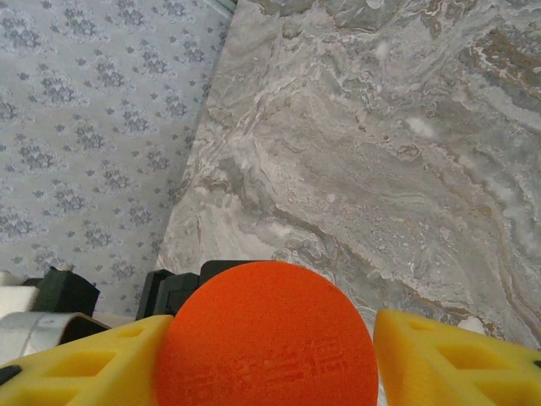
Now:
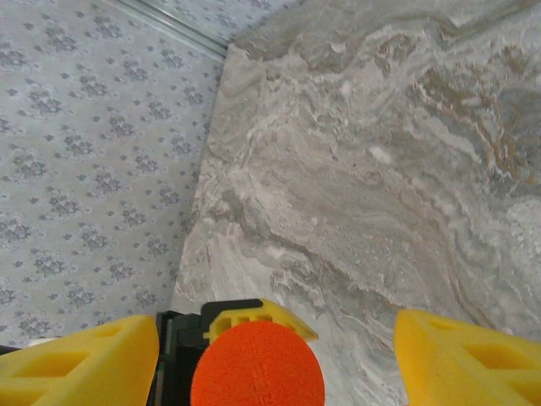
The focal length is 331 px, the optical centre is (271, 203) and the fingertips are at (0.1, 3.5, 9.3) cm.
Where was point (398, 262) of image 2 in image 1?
[434, 251]
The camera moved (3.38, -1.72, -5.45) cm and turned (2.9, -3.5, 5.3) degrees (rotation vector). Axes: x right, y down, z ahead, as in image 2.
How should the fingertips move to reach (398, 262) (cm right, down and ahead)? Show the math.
In image 1: (434, 251)
Lens distortion: small
With the camera's turn undone = (434, 251) rotated by (-2.9, 3.5, -5.3) degrees = (466, 253)
Disparity in x = 466 - 398 = 68 px
Pixels from centre = 466 - 271 = 195 px
Depth = (focal length × move right - pixels from centre × move ahead) / disparity = (331 × 3.38 - 195 × (-5.45)) / 68 = (1118.78 - (-1062.75)) / 68 = 2181.53 / 68 = 32.1 cm
Right of the camera = (x - centre x) × depth / focal length = (398 - 271) × 32.1 / 331 = 12.3 cm
Down from the camera = (y - centre y) × depth / focal length = (262 - 203) × 32.1 / 331 = 5.7 cm
Offset = (right, down, depth) - fingertips = (12.3, 5.7, 32.1) - (0.1, 3.5, 9.3) = (12.2, 2.2, 22.8) cm
Is that point where the fingertips would close? no
